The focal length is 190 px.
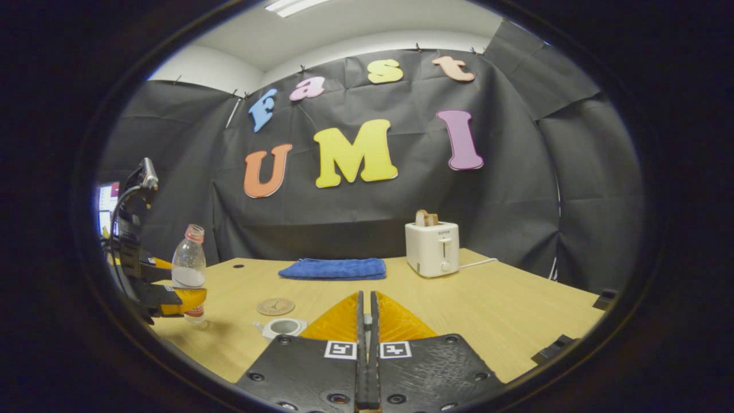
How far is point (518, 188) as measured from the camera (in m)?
0.58

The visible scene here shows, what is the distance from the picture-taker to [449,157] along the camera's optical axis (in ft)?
2.15

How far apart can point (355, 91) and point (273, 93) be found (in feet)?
2.17

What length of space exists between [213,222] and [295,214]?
1.950 ft

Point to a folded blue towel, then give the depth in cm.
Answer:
(334, 269), 55.7 cm

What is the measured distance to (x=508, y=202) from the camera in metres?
0.60

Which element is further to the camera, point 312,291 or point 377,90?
point 377,90

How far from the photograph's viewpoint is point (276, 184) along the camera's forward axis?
2.643 feet

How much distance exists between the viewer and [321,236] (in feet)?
2.47

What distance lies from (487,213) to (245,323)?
0.87 m

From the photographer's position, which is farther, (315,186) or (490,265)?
(315,186)

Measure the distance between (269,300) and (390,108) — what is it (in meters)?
0.96

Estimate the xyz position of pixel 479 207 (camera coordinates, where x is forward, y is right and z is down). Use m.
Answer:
(0.654, 0.445, -0.016)

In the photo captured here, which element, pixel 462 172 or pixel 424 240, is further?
pixel 462 172

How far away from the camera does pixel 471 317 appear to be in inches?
9.50

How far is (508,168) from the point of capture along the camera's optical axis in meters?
0.59

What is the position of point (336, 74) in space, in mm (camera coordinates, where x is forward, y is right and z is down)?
(829, -216, -973)

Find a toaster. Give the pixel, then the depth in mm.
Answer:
(432, 248), 467 mm

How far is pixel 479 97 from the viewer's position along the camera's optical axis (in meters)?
0.60
